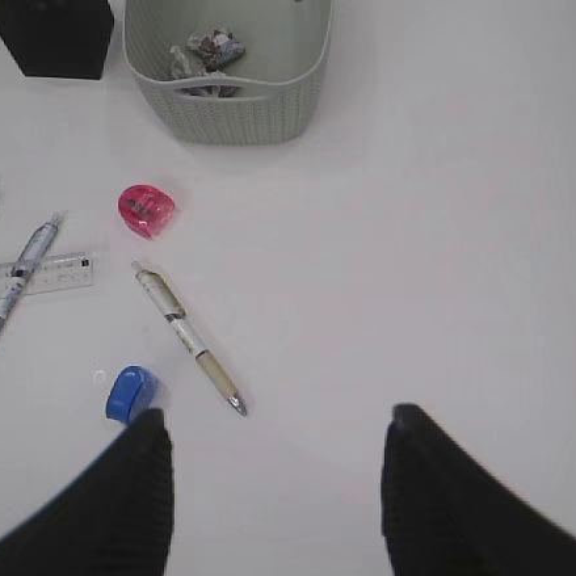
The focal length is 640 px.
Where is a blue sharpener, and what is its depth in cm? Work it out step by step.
Position in the image: (134, 390)
Edge pixels: (121, 421), (142, 368)
Size in the image = √((142 - 121)² + (421 - 368)²) = 57 px
Actual size ≈ 3.8 cm
Depth = focal length × actual size / size in the image = 640 × 3.8 / 57 = 42.7 cm
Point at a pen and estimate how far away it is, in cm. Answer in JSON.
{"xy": [40, 242], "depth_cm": 50.8}
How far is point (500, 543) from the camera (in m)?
0.074
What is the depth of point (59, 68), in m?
0.567
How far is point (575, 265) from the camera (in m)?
0.486
